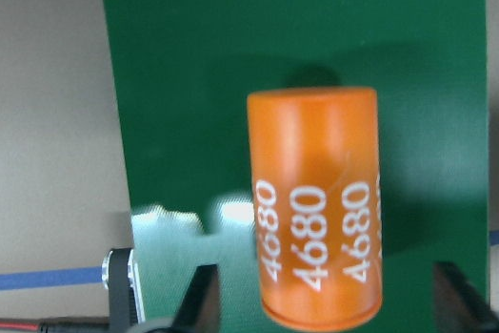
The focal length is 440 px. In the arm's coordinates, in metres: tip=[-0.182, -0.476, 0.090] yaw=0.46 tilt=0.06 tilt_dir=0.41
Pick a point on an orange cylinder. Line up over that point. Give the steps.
Orange cylinder: pixel (312, 135)
Going straight down, the gripper lands at: (323, 281)
Error right in the image ≈ -0.005 m
Error up in the image ≈ 0.056 m
Image right, in the arm's axes = (cos(yaw), sin(yaw)) = (cos(0.46), sin(0.46)) = (0.896, 0.444)
Image up, in the arm's axes = (-sin(yaw), cos(yaw)) = (-0.444, 0.896)
Move = error right × image right + error up × image up = -0.005 × (0.896, 0.444) + 0.056 × (-0.444, 0.896) = (-0.029, 0.048) m
Goal = tip + move = (-0.182, -0.476) + (-0.029, 0.048) = (-0.211, -0.428) m
Length of the move = √((-0.029)² + 0.048²) = 0.056 m
Already lined up (within 0.02 m)? 0.056 ≥ 0.02, so no
